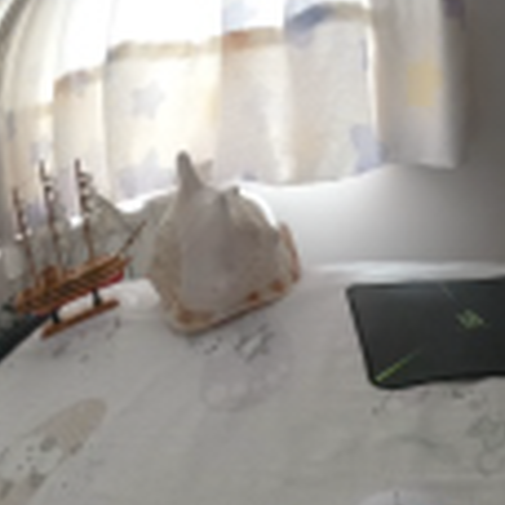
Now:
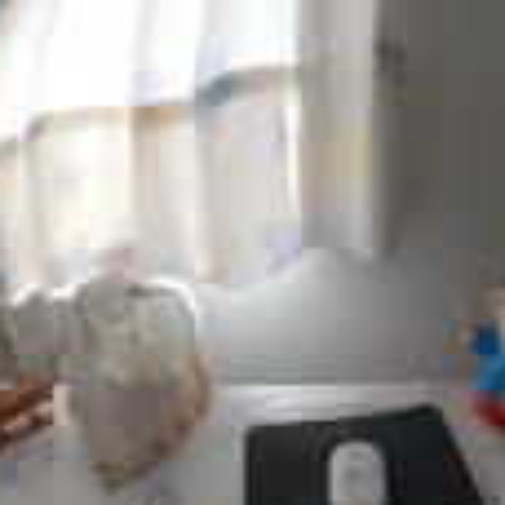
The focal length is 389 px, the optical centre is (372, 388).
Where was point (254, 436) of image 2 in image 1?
[355, 292]
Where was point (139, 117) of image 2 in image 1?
[229, 40]
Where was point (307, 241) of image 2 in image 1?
[383, 156]
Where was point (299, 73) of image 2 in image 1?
[372, 16]
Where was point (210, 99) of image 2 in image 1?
[303, 24]
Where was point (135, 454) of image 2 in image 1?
[229, 297]
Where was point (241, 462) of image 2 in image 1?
[346, 309]
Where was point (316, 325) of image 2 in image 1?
[388, 241]
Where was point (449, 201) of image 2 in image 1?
out of view
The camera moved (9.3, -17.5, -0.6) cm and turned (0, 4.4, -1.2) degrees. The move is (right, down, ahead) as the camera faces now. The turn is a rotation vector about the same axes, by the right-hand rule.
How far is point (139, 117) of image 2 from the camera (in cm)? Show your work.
In image 1: (229, 40)
Lens distortion: too large to triangulate
Depth by eye ≈ 37.9 cm
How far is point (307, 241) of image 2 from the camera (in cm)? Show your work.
In image 1: (383, 156)
Lens distortion: too large to triangulate
Depth by eye ≈ 62.9 cm
